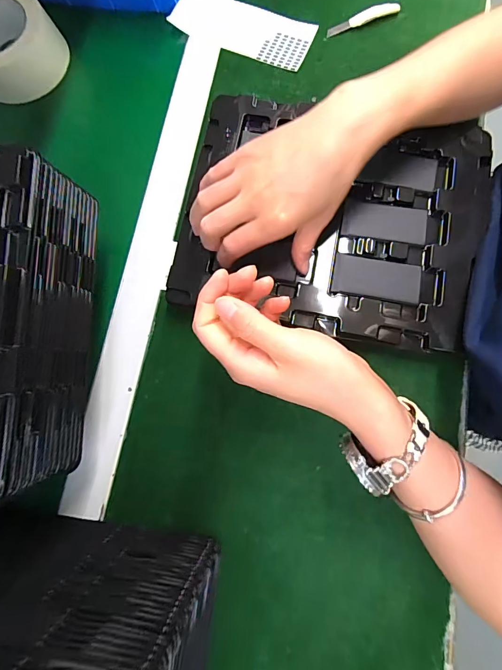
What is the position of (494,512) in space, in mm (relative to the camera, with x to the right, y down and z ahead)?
(177, 124, 281)

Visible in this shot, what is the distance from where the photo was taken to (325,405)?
24.7 cm

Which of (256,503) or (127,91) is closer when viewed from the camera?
(256,503)

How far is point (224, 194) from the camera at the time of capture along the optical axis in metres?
0.280

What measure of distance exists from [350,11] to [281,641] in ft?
2.028

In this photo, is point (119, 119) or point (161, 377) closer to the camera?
point (161, 377)

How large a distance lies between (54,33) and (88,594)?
0.514 metres

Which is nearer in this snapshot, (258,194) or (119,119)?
(258,194)

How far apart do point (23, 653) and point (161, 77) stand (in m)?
0.518

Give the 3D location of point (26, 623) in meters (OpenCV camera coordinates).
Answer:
(-0.121, 0.153, 0.244)

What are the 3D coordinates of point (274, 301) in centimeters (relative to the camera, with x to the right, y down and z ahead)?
(1.9, -3.0, 28.9)

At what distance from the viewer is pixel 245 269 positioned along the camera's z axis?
257 mm

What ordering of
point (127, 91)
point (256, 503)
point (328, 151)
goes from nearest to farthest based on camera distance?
point (328, 151) → point (256, 503) → point (127, 91)

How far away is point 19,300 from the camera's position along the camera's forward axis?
0.282m

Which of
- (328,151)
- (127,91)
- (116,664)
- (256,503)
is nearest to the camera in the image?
(116,664)

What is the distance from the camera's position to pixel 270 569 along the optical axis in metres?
0.348

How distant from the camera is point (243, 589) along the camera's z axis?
347mm

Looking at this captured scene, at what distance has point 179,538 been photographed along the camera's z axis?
0.349m

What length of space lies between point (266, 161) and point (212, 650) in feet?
1.251

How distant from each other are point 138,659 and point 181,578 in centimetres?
7.0

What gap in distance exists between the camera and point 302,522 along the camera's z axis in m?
0.347

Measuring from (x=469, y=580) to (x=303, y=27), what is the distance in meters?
0.536

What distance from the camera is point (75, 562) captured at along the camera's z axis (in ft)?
0.989
